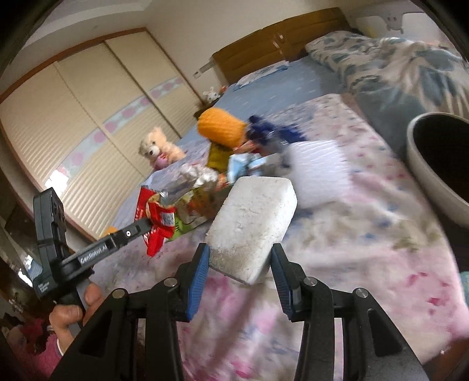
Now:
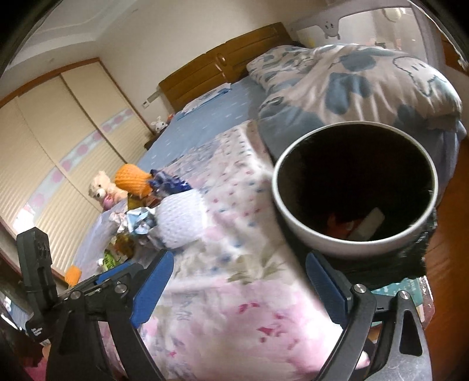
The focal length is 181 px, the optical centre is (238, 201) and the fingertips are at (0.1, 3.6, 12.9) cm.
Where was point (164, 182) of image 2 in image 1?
[275, 129]
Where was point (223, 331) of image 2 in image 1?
[392, 310]
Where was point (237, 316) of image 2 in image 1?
[406, 290]
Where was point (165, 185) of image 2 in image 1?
[280, 133]
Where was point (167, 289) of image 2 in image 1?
[303, 264]
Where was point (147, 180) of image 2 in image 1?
[243, 128]
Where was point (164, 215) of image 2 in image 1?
[304, 161]
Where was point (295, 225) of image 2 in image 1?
[447, 194]
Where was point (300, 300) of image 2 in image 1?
[455, 266]
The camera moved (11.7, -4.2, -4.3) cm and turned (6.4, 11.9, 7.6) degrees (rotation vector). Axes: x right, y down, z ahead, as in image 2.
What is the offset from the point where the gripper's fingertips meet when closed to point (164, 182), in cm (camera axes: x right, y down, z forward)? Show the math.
Match in image 1: (275, 129)
Lens distortion: too large to triangulate
Estimated depth ≈ 28.4 cm
Right of the camera ≈ -12.5 cm
Down from the camera ≈ -3.2 cm
Offset = (right, down, depth) - fingertips = (-12.5, -3.2, 28.4) - (0.1, 3.6, 12.9) = (-12.6, -6.8, 15.5) cm
Between the fingers? no
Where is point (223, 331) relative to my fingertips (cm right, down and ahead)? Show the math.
Match in image 1: (392, 310)
Lens distortion: too large to triangulate
Estimated depth ≈ 13.1 cm
Right of the camera ≈ -1.4 cm
Down from the camera ≈ 11.7 cm
Offset = (right, down, depth) - fingertips = (-1.4, 11.7, 13.1) - (0.1, 3.6, 12.9) = (-1.5, 8.1, 0.2) cm
Between the fingers? no
